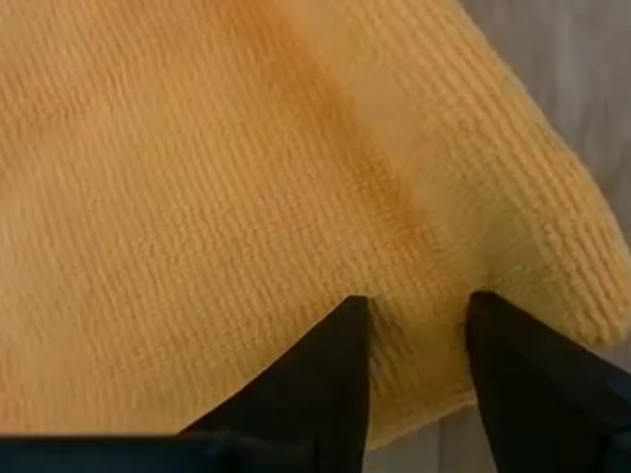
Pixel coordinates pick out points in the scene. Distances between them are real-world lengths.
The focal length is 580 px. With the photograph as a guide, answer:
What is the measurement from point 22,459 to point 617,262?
0.294 feet

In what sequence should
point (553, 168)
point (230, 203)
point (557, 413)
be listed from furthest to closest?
point (230, 203) → point (553, 168) → point (557, 413)

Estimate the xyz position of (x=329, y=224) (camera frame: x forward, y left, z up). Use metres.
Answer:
(0.110, -0.003, 0.002)

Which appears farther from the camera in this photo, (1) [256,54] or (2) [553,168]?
(1) [256,54]

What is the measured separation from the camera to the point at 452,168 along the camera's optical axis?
3.90 inches

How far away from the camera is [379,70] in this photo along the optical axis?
0.103 meters

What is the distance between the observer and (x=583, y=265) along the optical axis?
9.4 cm

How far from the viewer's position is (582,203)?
9.3cm

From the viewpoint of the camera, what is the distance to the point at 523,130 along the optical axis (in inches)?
3.72

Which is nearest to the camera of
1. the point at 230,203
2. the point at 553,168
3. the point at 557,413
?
the point at 557,413

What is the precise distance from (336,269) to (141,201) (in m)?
0.043

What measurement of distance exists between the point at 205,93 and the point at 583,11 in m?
0.080

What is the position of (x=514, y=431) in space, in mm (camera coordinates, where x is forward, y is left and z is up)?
(81, -29, -28)

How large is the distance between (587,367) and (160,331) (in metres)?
0.079

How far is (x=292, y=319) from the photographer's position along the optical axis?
11.1cm

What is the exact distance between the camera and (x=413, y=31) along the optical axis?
0.329 feet

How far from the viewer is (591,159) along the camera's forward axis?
0.357 feet

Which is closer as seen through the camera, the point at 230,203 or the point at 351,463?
the point at 351,463

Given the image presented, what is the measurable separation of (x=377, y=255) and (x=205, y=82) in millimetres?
51

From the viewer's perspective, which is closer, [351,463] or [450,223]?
[351,463]

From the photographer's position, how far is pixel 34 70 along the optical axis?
126 millimetres

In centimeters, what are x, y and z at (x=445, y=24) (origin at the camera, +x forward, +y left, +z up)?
(9.9, -2.3, 3.7)
